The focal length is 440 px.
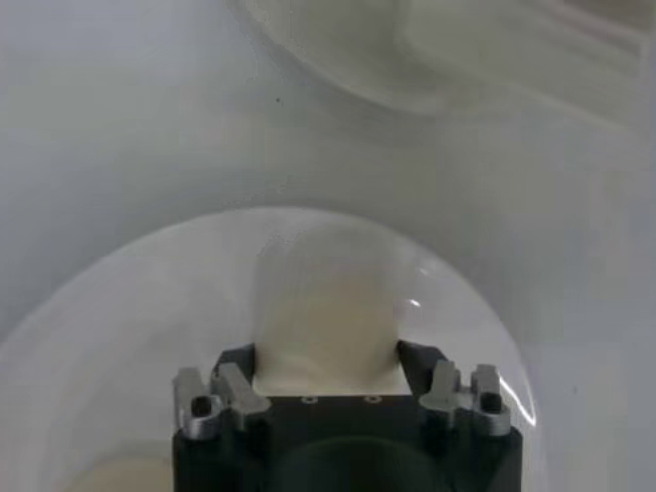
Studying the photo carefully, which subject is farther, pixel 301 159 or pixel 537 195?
pixel 537 195

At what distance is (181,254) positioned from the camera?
199 mm

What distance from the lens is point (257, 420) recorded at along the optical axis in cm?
14.8

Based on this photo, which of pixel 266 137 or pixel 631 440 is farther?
pixel 631 440

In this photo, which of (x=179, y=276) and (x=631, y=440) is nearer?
(x=179, y=276)

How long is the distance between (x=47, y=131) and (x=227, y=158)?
0.087 metres

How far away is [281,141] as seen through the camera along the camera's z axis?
9.53 inches

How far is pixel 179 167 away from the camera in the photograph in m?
0.226

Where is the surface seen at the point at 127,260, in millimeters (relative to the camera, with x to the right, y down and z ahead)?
(-88, 6, 190)

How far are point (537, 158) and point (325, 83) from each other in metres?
0.149

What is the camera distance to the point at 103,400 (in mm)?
203

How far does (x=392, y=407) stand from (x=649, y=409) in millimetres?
267

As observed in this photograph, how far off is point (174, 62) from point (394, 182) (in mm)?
137

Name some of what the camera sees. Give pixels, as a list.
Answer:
- bun (325, 321)

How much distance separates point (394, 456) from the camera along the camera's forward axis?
0.434 ft

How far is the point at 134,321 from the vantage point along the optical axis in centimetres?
20.2

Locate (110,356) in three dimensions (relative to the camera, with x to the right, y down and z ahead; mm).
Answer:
(-103, 52, 201)

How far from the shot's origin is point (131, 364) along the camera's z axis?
207 millimetres
